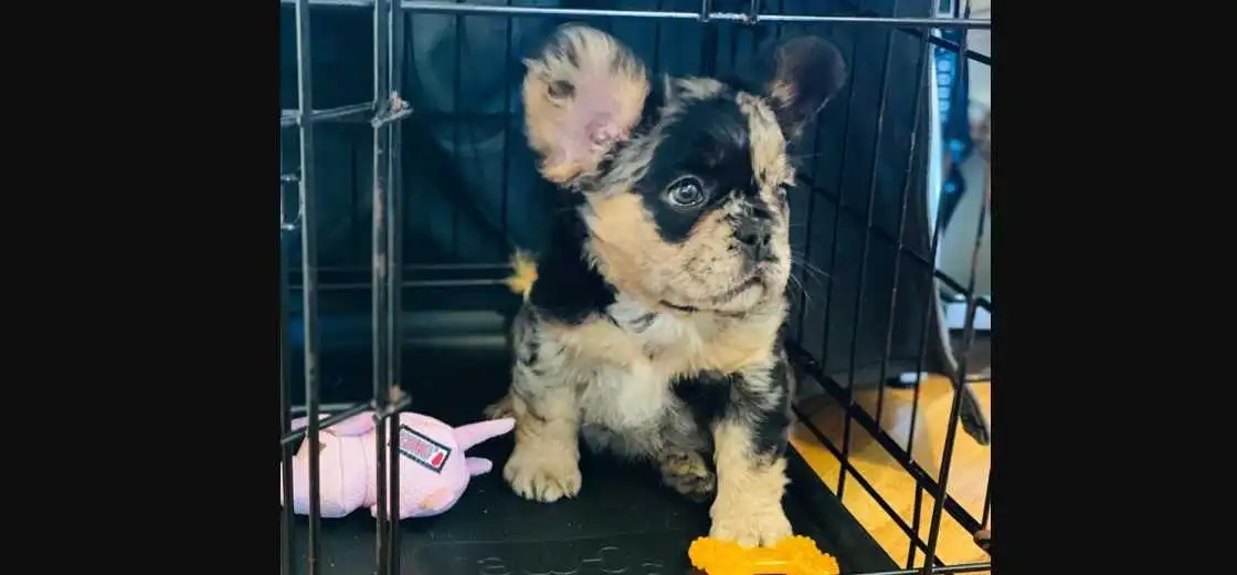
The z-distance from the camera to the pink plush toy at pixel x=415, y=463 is 111.0 cm.
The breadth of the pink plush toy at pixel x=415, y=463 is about 6.4 cm.
